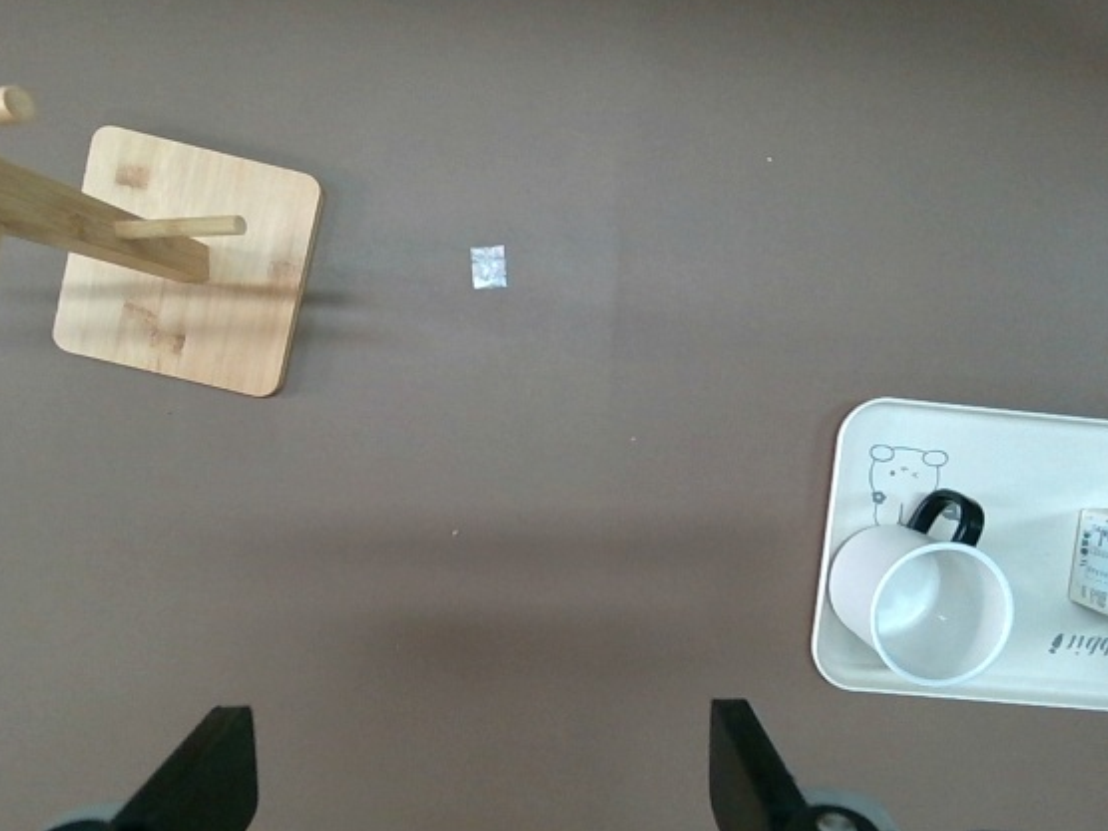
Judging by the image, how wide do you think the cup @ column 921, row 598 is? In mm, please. 96
